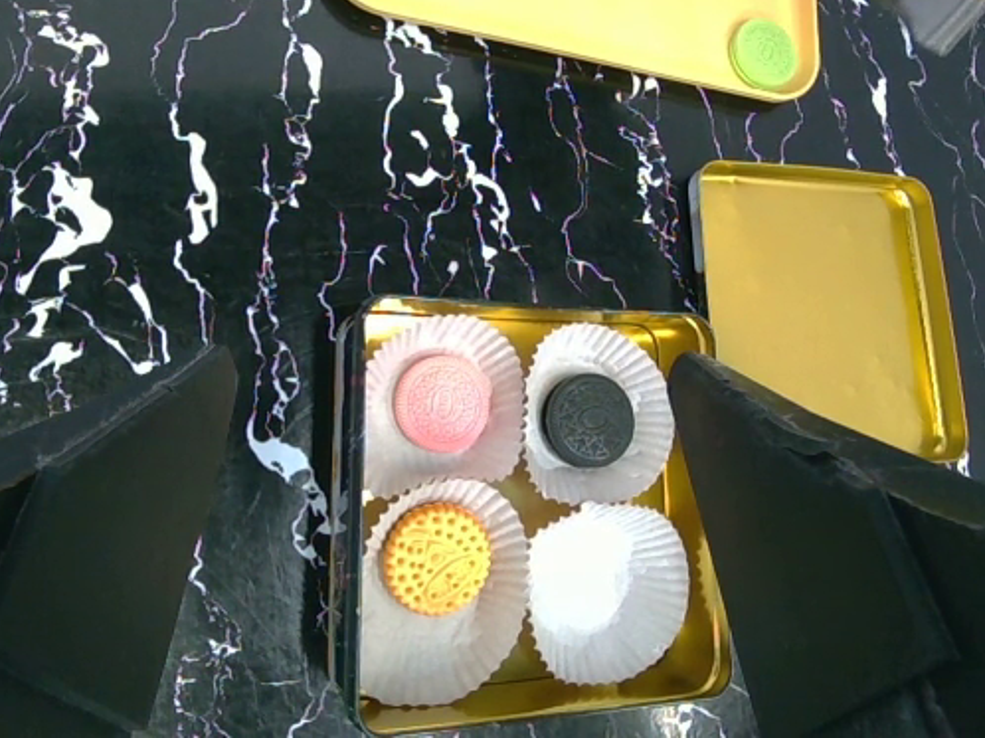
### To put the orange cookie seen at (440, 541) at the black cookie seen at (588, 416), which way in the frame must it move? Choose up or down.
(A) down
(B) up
B

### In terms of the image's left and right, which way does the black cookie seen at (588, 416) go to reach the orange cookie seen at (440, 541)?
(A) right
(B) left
B

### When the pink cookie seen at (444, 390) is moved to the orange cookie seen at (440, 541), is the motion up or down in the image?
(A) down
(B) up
A

